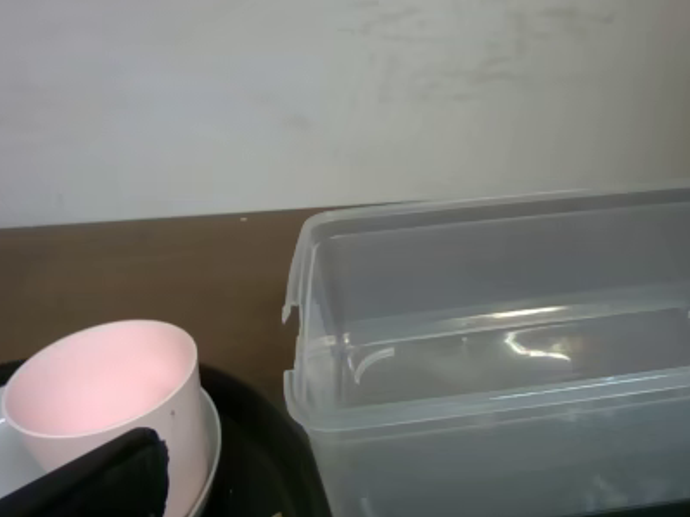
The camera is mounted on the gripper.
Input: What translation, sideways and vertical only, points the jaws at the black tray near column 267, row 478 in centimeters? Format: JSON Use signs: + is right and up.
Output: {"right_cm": -8.7, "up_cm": -16.0}
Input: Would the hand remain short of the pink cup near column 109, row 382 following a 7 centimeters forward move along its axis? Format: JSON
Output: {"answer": true}
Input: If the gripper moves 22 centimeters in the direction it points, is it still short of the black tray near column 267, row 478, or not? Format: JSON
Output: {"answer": false}
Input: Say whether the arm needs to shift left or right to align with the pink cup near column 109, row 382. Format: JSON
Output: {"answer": "left"}
